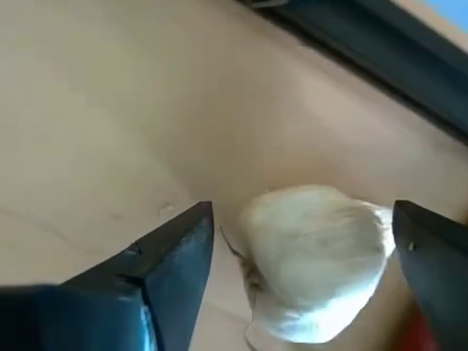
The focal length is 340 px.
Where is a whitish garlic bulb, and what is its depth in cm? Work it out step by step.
Position in the image: (316, 234)
Edges: (245, 271), (386, 257)
Size in the image = √((386 - 245)² + (271 - 257)²) = 142 px
Real size ≈ 4.5 cm
Distance from the camera = focal length × real size / size in the image = 340 × 4.5 / 142 = 10.8 cm
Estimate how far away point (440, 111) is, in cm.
11.9
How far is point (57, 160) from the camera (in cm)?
11.3
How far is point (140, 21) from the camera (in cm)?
11.2
